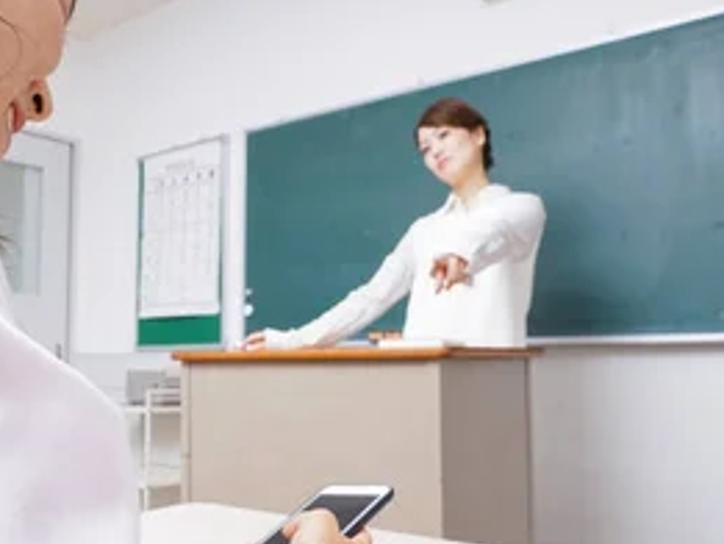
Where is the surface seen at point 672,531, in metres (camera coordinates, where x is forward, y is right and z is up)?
(1.97, 0.82, -0.69)

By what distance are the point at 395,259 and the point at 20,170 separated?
7.58ft

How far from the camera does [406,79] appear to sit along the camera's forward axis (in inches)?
104

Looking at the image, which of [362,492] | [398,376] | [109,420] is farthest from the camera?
[398,376]

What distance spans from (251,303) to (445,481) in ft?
5.26

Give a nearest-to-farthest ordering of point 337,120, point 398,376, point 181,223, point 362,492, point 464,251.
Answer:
point 362,492 < point 398,376 < point 464,251 < point 337,120 < point 181,223

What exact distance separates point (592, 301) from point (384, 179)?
2.70ft

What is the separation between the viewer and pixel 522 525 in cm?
182

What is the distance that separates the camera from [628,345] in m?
2.08

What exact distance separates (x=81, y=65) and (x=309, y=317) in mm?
1978

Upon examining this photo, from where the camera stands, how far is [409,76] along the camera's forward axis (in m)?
2.63

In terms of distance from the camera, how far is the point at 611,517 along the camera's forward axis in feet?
6.79

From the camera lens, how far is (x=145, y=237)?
3.42 metres

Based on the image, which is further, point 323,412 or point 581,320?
point 581,320

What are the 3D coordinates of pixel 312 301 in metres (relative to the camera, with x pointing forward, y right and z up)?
(2.75, -0.19, -0.11)

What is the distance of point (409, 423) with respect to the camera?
1554mm

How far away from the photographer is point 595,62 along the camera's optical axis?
2.20m

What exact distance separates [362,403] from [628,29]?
1329mm

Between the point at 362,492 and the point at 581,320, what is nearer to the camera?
the point at 362,492

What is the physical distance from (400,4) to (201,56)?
3.40 feet

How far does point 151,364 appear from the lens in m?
3.40

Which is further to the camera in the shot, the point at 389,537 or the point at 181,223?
the point at 181,223

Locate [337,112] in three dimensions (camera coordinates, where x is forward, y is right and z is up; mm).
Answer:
(2757, -93, 567)
